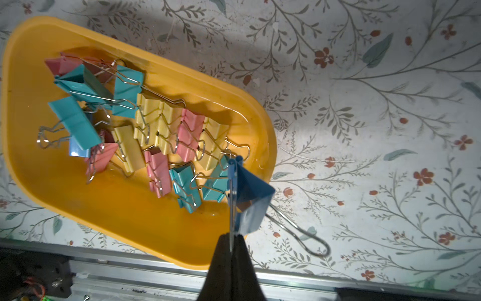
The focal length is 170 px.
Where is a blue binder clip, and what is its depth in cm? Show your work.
Pixel: (79, 83)
Edges: (75, 98), (93, 74)
Apparent span = √((93 - 75)² + (98 - 74)²) = 30 px
Real span ≈ 2.9 cm
Distance = focal length × real span / apparent span = 170 × 2.9 / 30 = 16.4 cm
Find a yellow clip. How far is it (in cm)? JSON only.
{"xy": [122, 134], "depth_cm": 19.1}
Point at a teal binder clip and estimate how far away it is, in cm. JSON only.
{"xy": [129, 78], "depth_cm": 17.3}
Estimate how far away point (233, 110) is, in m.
0.191
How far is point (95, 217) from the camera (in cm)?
17.2
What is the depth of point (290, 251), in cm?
22.3
